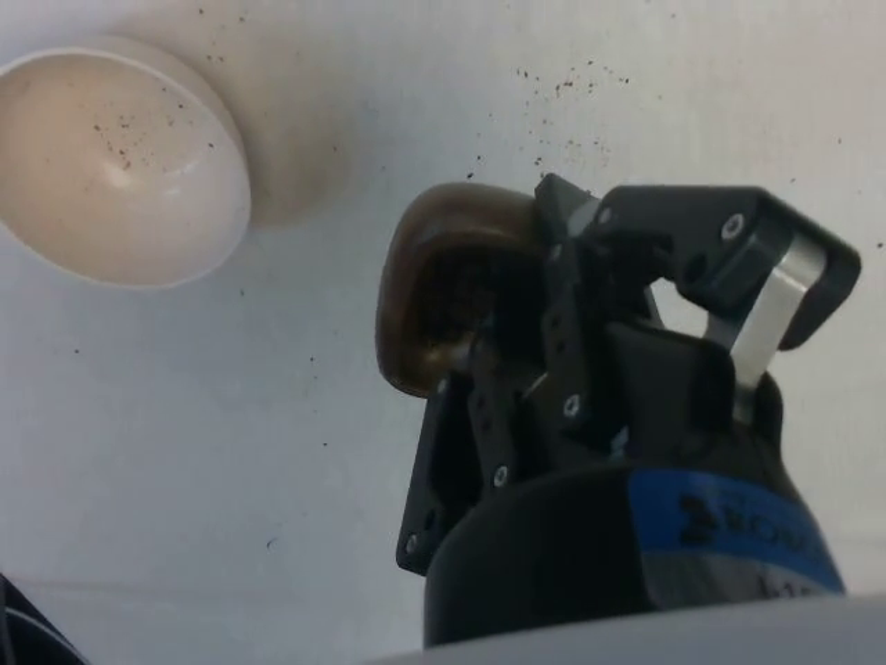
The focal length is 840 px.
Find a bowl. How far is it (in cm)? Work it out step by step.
Pixel: (125, 176)
Opposite edges: (125, 39), (125, 286)
Size in the image = 286 − 39 = 247 px
Real size ≈ 11.5 cm
Depth = focal length × real size / size in the image = 840 × 11.5 / 247 = 39.1 cm
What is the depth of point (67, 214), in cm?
41.0
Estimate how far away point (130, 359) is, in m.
0.52
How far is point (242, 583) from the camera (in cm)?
69.1
